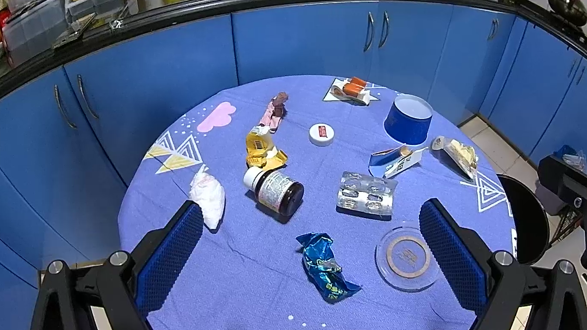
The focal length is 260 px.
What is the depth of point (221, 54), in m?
0.508
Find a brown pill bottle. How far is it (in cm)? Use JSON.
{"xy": [275, 188], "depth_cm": 28.8}
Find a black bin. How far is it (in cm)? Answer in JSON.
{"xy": [524, 221], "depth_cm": 42.5}
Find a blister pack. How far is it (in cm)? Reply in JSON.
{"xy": [366, 194], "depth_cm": 33.6}
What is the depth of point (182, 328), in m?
0.189
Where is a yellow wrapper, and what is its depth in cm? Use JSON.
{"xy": [262, 150], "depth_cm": 36.9}
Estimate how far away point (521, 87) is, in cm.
112.8
